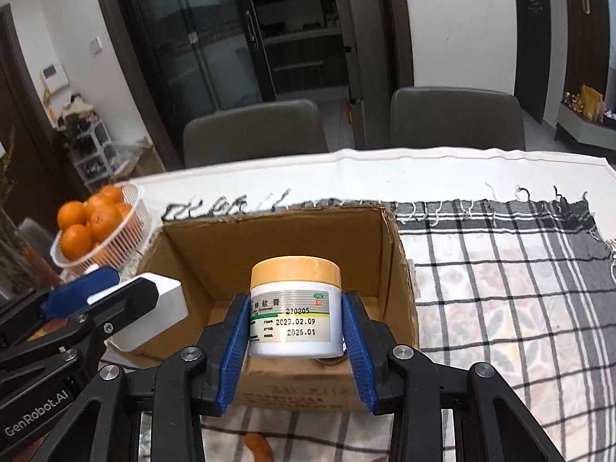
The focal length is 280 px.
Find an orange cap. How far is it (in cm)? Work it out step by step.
Position in the image: (291, 268)
Edge pixels: (251, 272), (339, 272)
Size in the image = 339 - 251 = 88 px
Physical size ~ 3.7 cm
Distance = focal length * physical size / size in the image = 280 * 3.7 / 88 = 11.8 cm
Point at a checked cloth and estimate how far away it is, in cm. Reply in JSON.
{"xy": [519, 288], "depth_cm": 27.9}
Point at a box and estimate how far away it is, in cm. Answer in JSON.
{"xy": [210, 256], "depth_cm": 29.8}
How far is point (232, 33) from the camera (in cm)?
116.9
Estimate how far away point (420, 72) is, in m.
1.090
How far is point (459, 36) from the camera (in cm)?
90.8
